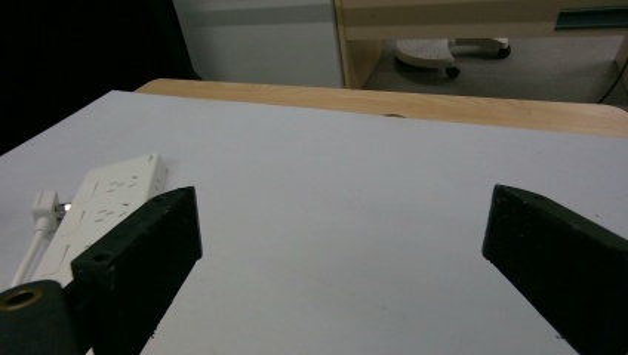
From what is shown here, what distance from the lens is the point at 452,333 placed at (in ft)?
0.652

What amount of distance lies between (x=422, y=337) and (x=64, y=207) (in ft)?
1.208

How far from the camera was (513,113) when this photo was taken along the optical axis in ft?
1.274

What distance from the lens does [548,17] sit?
1.099 m

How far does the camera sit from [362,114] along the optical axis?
0.409 m

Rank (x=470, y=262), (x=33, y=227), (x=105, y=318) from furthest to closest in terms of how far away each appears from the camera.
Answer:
(x=33, y=227)
(x=470, y=262)
(x=105, y=318)

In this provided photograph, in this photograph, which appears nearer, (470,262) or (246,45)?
(470,262)

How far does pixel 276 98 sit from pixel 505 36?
1083 millimetres

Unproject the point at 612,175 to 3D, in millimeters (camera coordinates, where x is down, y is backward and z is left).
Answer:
(-2, -269, -251)

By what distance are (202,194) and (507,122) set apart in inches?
14.13

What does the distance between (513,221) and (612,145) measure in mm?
310

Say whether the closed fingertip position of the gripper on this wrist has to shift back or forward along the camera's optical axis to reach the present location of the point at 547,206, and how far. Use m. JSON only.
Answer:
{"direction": "back", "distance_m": 0.036}

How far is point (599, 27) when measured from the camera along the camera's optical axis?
1.047 m

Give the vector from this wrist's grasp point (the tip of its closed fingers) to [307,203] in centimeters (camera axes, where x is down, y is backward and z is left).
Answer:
(1.8, -19.4, 1.5)

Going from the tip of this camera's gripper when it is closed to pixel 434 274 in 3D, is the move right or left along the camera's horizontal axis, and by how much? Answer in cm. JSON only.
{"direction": "right", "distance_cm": 7.8}

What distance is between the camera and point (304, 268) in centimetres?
25.3

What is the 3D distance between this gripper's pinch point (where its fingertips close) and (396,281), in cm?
14.6

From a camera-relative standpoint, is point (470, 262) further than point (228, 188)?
No

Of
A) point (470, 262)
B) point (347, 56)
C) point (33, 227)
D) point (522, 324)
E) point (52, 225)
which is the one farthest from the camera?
point (347, 56)

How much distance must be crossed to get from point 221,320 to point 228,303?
12mm

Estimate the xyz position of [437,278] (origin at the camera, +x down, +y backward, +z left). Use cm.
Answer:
(7.2, -22.7, -8.8)

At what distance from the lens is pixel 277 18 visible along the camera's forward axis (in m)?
1.395

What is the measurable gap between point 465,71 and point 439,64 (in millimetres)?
143

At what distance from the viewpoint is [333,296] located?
0.757ft

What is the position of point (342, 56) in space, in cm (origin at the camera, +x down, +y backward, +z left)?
(-53.7, -143.4, -13.1)

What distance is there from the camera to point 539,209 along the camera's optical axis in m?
0.076
